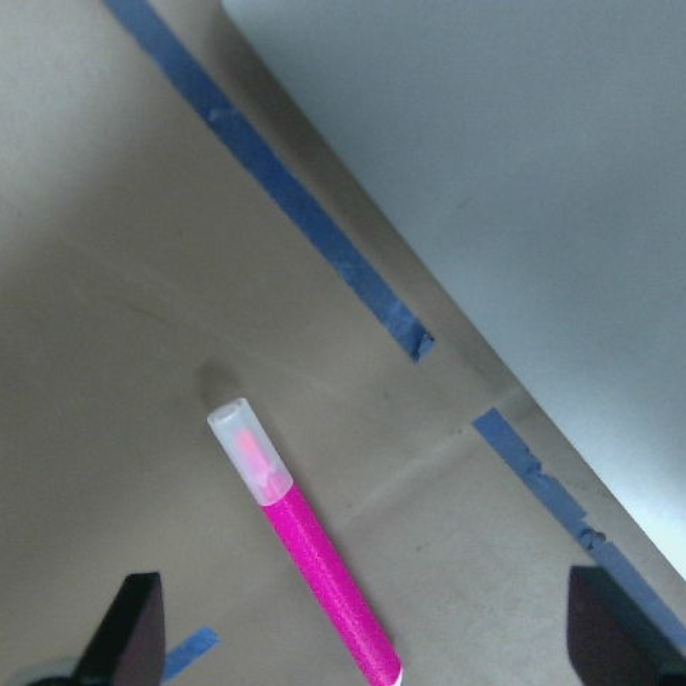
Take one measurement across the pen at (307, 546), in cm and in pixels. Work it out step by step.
Actual size ≈ 1.5 cm
Opposite edges: (291, 557), (326, 536)
Size in the image = √((326 - 291)² + (557 - 536)²) = 41 px
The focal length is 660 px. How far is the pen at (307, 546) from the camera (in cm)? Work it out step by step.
Distance = focal length × actual size / size in the image = 660 × 1.5 / 41 = 24.1 cm
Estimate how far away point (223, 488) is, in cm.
24.7
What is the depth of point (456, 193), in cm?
20.3
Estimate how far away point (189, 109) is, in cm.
20.4
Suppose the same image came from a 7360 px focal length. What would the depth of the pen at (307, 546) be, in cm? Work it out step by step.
Distance = focal length × actual size / size in the image = 7360 × 1.5 / 41 = 269.3 cm
